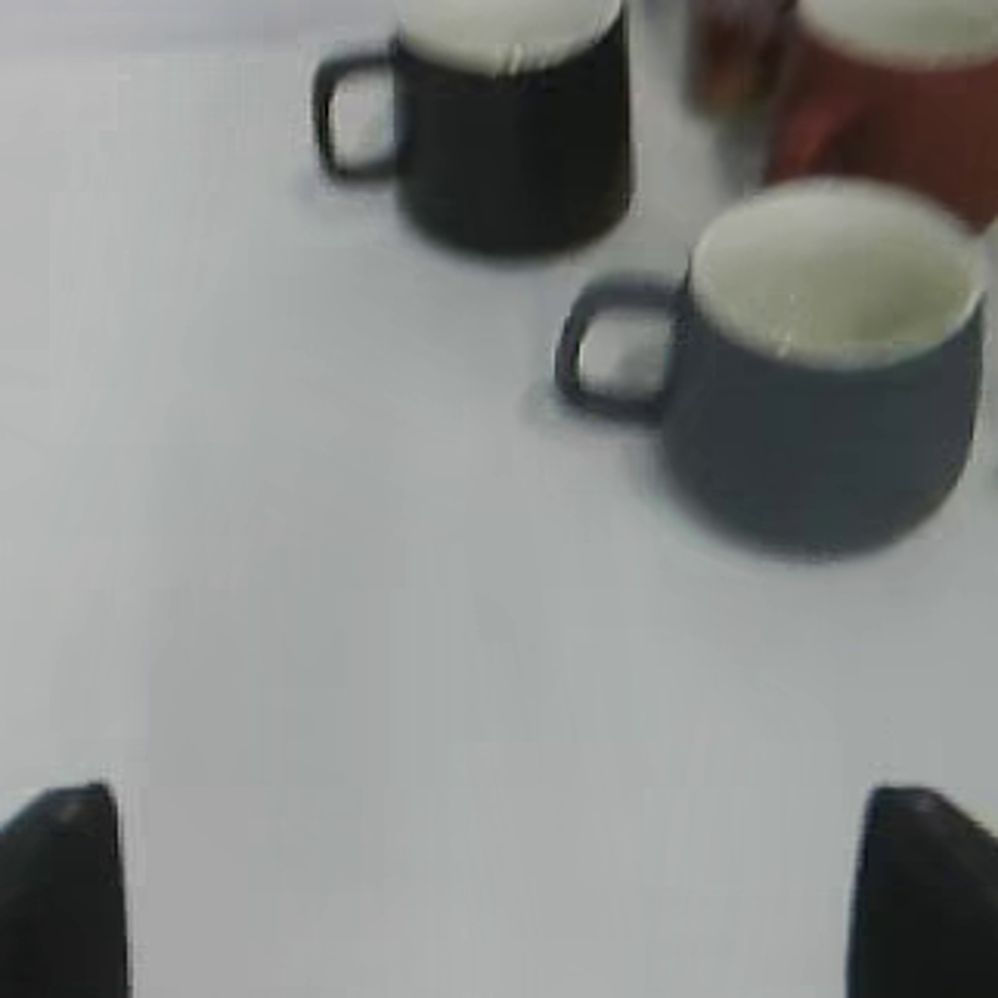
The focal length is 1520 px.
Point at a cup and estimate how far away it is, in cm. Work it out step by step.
Location: (813, 367)
Edges: (682, 492), (925, 206)
Span in pixels = √((925 − 682)² + (492 − 206)²) = 375 px
Physical span ≈ 10.5 cm
Depth = focal length × physical span / span in pixels = 1520 × 10.5 / 375 = 42.6 cm
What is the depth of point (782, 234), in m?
0.44
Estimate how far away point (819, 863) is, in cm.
37.8
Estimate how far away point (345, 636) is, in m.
0.44
